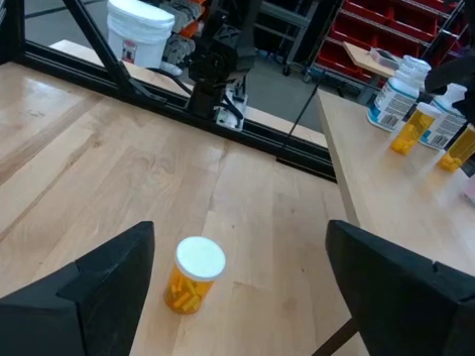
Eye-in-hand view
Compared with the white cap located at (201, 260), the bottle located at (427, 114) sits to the right in the photo.
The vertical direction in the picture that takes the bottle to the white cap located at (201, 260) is down.
